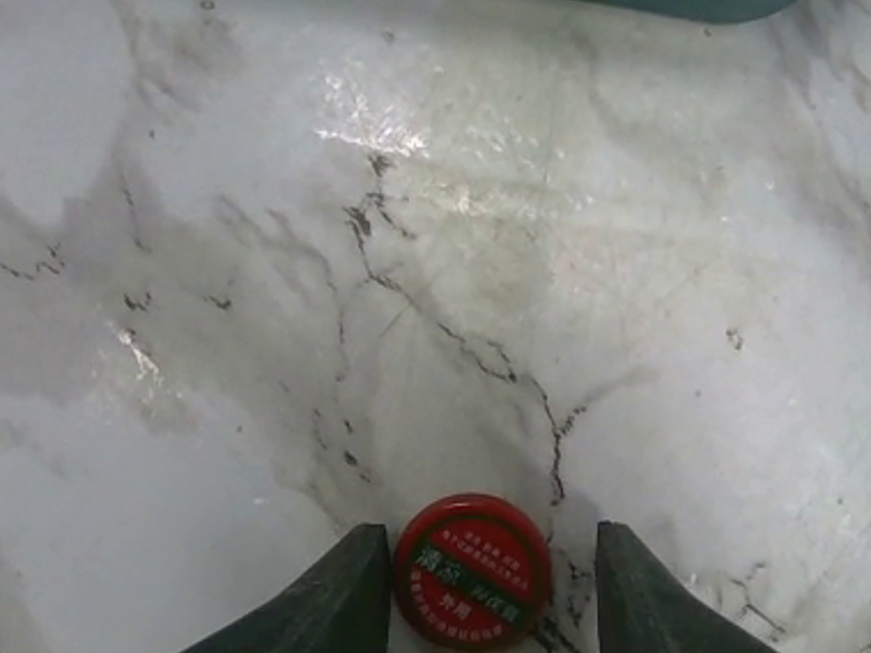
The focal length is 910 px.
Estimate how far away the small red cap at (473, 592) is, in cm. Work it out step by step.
True span ≈ 2.6 cm
Edge pixels: (473, 495), (473, 651)
Apparent span = 651 - 495 = 156 px
Distance from the camera = focal length * true span / apparent span = 910 * 2.6 / 156 = 15.2 cm
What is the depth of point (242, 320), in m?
0.150
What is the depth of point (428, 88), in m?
0.148
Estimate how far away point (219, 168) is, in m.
0.148
